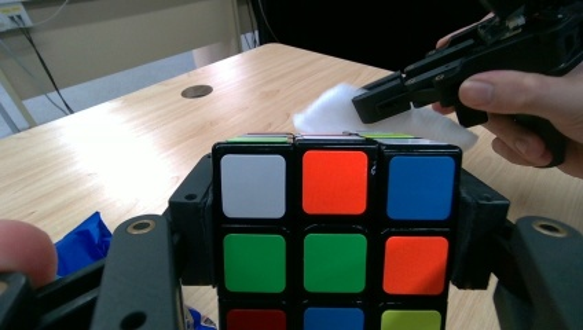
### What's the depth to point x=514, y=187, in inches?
10.8 inches.

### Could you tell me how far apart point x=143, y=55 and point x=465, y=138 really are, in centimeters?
166.5 centimeters.

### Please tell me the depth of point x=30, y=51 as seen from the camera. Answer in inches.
47.1 inches.

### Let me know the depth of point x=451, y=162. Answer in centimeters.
6.7 centimeters.

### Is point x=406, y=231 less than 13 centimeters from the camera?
Yes.

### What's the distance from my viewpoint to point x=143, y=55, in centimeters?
152.5 centimeters.

